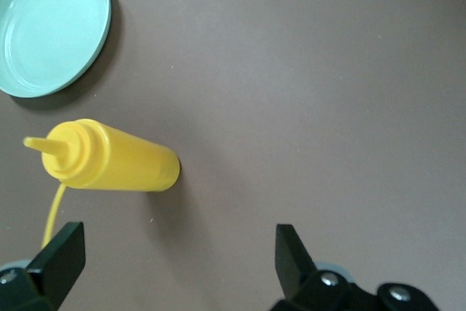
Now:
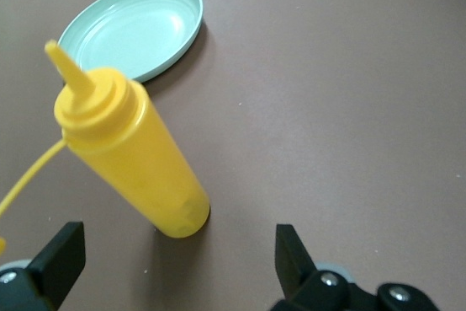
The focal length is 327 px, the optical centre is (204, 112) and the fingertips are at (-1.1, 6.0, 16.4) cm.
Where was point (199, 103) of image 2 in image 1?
[139, 76]
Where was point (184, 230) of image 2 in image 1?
[167, 185]
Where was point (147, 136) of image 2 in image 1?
[118, 156]
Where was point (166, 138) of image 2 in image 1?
[130, 144]
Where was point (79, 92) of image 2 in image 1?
[57, 152]
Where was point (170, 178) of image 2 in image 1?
[144, 165]
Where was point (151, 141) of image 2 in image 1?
[122, 155]
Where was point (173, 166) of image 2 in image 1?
[143, 157]
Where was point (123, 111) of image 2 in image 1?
[96, 152]
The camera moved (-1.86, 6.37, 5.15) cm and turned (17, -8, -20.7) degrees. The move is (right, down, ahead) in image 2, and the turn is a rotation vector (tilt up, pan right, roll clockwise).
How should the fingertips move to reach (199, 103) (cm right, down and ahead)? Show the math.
In image 1: (139, 76)
Lens distortion: small
With the camera's turn undone = (139, 76) rotated by (-17, 8, 20.7) degrees = (184, 159)
Disparity in y = 159 - 103 = 56 px
Pixels from centre = 159 - 112 = 47 px
Depth = (focal length * move down - pixels from centre * move ahead) / disparity = (327 * 6.37 - 47 * 5.15) / 56 = (2082.99 - 242.05) / 56 = 1840.94 / 56 = 32.9 cm
Right of the camera = (x - centre x) * depth / focal length = (199 - 204) * 32.9 / 327 = -0.5 cm
Down from the camera = (y - centre y) * depth / focal length = (103 - 112) * 32.9 / 327 = -0.9 cm
Offset = (right, down, depth) - fingertips = (-0.5, -0.9, 32.9) - (-1.1, 6.0, 16.4) = (0.6, -6.9, 16.5) cm
Is that point where the fingertips would close? no
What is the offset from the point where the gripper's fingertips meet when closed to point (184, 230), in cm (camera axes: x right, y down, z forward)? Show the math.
In image 1: (167, 185)
Lens distortion: small
With the camera's turn undone = (167, 185) rotated by (-17, 8, 20.7) degrees = (166, 282)
Disparity in y = 282 - 230 = 52 px
Pixels from centre = 282 - 112 = 170 px
Depth = (focal length * move down - pixels from centre * move ahead) / disparity = (327 * 6.37 - 170 * 5.15) / 52 = (2082.99 - 875.5) / 52 = 1207.49 / 52 = 23.2 cm
Right of the camera = (x - centre x) * depth / focal length = (184 - 204) * 23.2 / 327 = -1.4 cm
Down from the camera = (y - centre y) * depth / focal length = (230 - 112) * 23.2 / 327 = 8.4 cm
Offset = (right, down, depth) - fingertips = (-1.4, 8.4, 23.2) - (-1.1, 6.0, 16.4) = (-0.3, 2.4, 6.8) cm
Is that point where the fingertips would close? no
